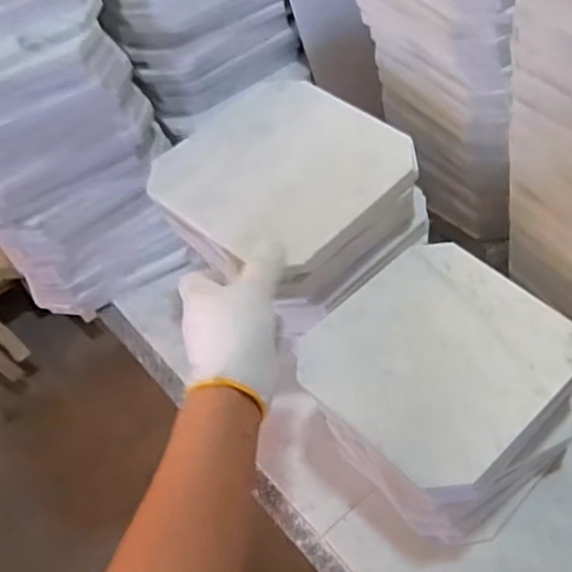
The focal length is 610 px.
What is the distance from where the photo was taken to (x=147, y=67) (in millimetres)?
757

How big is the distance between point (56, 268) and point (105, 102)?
0.20 metres

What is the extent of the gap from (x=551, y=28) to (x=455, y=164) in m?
0.28

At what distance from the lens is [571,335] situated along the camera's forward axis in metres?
0.48

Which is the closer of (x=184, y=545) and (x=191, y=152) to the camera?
(x=184, y=545)

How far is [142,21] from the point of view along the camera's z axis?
70.0 cm

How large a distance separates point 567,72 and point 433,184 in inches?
12.93

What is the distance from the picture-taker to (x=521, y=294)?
1.695 feet

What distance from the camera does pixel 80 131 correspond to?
0.67 meters

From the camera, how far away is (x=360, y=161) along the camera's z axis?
1.904 ft

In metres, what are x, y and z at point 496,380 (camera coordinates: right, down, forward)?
(0.173, 0.078, 0.468)

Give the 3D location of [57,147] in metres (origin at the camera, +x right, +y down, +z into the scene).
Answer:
(-0.201, -0.120, 0.672)

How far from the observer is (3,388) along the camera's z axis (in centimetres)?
182.0

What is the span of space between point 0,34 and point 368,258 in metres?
0.35

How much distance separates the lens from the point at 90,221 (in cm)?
74.2

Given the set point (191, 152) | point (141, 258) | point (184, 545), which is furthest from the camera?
point (141, 258)

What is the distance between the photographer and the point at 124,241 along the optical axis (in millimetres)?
775

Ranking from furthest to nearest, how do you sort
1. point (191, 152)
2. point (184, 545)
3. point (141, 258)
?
1. point (141, 258)
2. point (191, 152)
3. point (184, 545)

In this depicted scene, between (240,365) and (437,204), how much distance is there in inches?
17.51

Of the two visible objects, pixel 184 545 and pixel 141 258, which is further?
pixel 141 258

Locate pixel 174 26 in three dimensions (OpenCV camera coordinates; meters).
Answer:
(-0.096, -0.248, 0.703)

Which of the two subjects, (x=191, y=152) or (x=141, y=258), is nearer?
(x=191, y=152)

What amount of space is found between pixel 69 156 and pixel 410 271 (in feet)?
1.16
